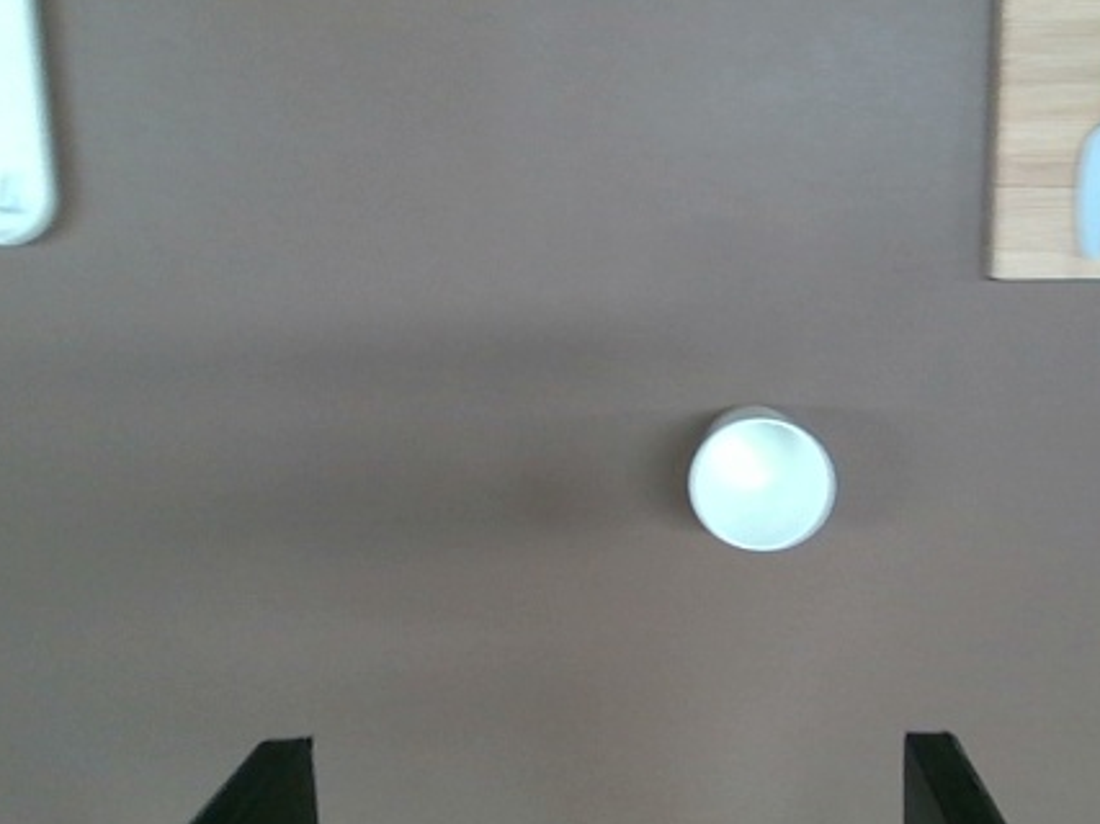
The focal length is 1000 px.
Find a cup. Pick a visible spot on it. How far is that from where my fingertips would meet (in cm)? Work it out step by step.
Where the fingertips would meet: at (610, 750), depth: about 16.4 cm
Cup: at (758, 480), depth: about 55.2 cm
Forward = object depth - fingertip depth = 55.2 - 16.4 = 38.8 cm
Right of the fingertips: about 5.6 cm
Down from the fingertips: about -0.9 cm
Straight-line distance = sqrt(forward^2 + right^2 + down^2) = sqrt(38.8^2 + 5.6^2 + (-0.9)^2) = 39.2 cm
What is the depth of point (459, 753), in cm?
68.0
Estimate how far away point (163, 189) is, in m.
0.60
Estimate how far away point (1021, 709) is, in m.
0.67
